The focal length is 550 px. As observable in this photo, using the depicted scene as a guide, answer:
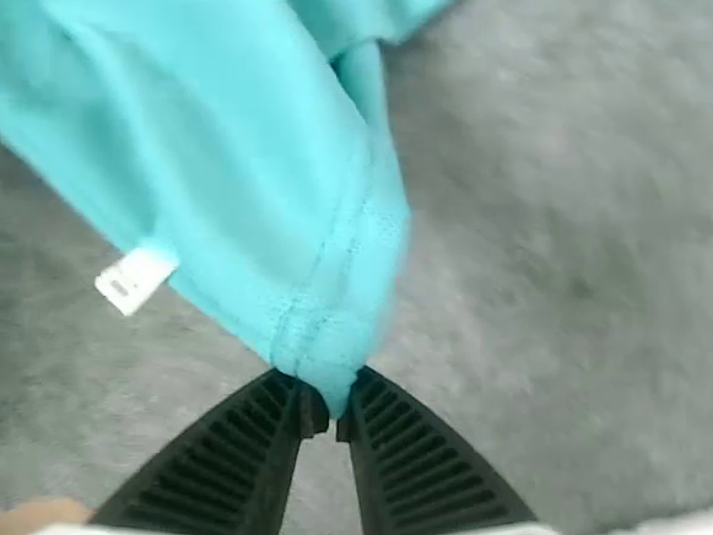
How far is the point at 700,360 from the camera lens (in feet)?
0.917

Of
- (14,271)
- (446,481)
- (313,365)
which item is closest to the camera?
(446,481)

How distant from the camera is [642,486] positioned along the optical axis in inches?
11.39

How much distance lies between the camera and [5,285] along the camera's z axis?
9.59 inches

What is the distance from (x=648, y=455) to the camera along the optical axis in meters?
0.286

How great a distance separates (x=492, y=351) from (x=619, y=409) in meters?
0.075

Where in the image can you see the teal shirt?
(259,166)

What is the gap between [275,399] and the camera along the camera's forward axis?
0.383ft

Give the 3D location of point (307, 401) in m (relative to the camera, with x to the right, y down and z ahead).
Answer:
(-0.011, 0.029, 0.120)

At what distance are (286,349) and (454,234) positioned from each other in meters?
0.150

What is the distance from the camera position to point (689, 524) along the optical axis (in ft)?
0.909

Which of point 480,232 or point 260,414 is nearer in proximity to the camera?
point 260,414

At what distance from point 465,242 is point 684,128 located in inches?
4.52

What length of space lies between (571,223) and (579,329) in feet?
0.173

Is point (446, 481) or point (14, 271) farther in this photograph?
point (14, 271)

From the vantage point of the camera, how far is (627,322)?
27.2 cm

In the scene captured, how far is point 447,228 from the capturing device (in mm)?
256

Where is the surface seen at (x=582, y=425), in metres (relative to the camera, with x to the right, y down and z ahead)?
(0.115, 0.081, 0.280)
